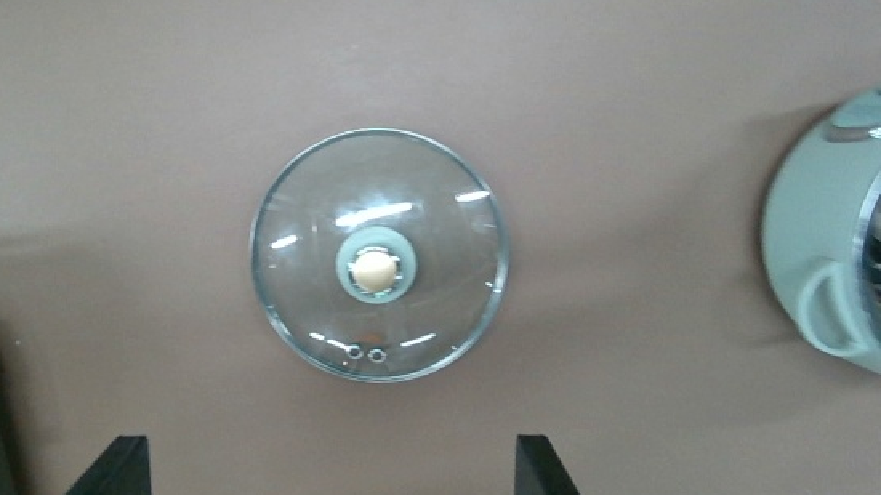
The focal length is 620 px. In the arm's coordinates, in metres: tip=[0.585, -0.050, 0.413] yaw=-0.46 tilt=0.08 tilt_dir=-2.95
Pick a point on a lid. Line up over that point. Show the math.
Lid: pixel (380, 236)
Where the gripper would land: (389, 221)
Gap right in the picture ~ -0.008 m
Gap up in the picture ~ -0.007 m
Picture right, in the arm's axes = (cos(yaw), sin(yaw)) = (cos(-0.46), sin(-0.46)) = (0.896, -0.444)
Picture up, in the arm's axes = (-sin(yaw), cos(yaw)) = (0.444, 0.896)
Move = gap right * picture right + gap up * picture up = -0.008 * (0.896, -0.444) + (-0.007) * (0.444, 0.896) = (-0.010, -0.003) m
New position = tip + move = (0.585, -0.050) + (-0.010, -0.003) = (0.575, -0.053) m
Distance to move = sqrt((-0.010)**2 + (-0.003)**2) = 0.010 m
Lined up before moving (within 0.02 m)? 0.010 < 0.02, so yes
